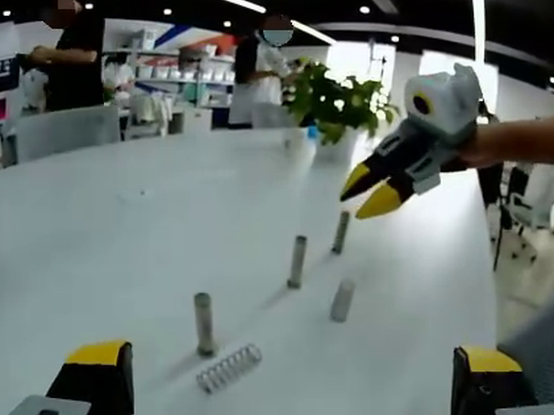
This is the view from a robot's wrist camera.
Depth of the point at 458,371 from the viewer? A rough figure will do. Tell me briefly.

8 centimeters or so.

What's the z-distance of the point at 398,87 from the camera? A rough figure will do. Answer in a sentence.

I'd estimate 448 centimeters.

Let me know the depth of the potted plant. A rough figure will do. Answer in a sentence.

It's about 86 centimeters away.

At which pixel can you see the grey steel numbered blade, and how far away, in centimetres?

This photo doesn't show any grey steel numbered blade.

